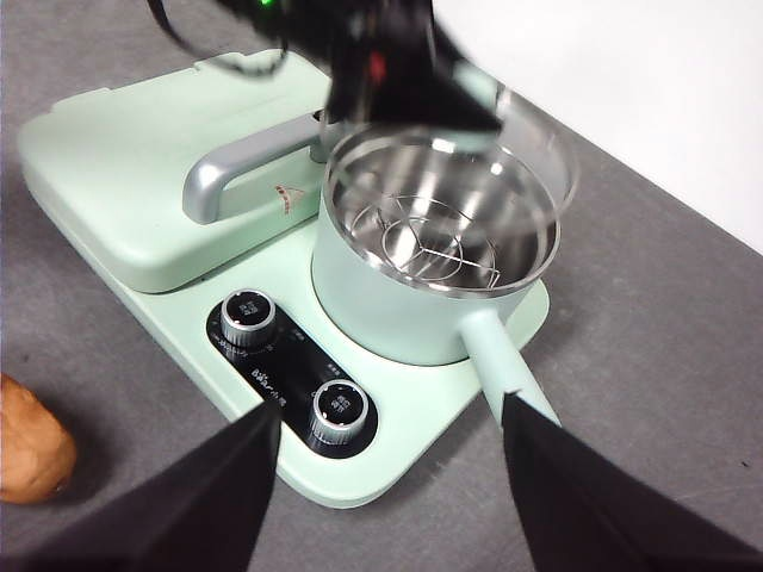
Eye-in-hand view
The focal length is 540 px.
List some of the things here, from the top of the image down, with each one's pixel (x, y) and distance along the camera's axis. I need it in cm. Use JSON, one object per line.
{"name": "light green cooking appliance", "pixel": [121, 173], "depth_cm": 36.6}
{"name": "light green saucepan", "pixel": [428, 241], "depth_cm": 39.7}
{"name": "brown bread roll", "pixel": [38, 455], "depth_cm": 28.9}

